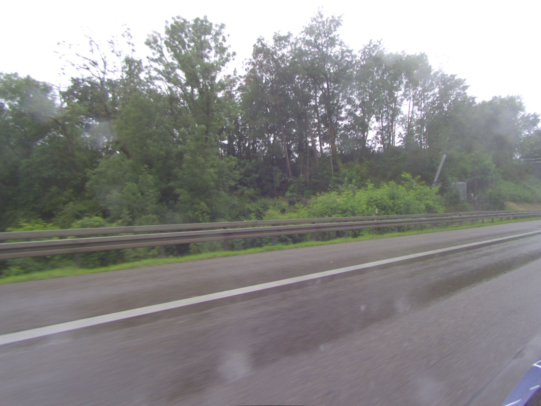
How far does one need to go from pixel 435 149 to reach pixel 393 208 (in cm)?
2336

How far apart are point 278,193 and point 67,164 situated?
27100 mm

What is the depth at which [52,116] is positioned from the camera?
3886cm

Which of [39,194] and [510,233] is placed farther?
[39,194]

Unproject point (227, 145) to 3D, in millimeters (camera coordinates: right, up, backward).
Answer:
(-7427, 9526, -57700)

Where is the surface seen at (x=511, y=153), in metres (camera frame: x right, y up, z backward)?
(41.19, 8.23, -56.76)

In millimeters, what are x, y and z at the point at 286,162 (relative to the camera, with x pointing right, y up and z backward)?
(2493, 5864, -50347)

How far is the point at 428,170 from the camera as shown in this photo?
136 feet

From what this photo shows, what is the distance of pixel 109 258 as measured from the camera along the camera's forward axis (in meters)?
12.2

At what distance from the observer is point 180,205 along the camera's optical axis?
21.2 metres

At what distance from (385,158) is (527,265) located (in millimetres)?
41659

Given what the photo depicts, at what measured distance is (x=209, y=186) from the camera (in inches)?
935

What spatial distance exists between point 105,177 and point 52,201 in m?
18.6

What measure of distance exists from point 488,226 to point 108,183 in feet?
85.9

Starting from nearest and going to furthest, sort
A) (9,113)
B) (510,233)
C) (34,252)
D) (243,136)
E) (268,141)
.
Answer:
(34,252)
(510,233)
(9,113)
(268,141)
(243,136)

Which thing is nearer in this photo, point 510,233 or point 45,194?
point 510,233

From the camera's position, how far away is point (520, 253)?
32.0ft

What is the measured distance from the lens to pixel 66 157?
39.8 m

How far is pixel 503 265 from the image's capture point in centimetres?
780

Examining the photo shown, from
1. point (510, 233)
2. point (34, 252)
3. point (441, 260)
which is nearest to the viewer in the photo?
point (34, 252)

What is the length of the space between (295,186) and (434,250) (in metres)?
35.8

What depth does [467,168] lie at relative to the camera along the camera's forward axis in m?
40.6

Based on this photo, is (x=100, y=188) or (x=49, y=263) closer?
(x=49, y=263)
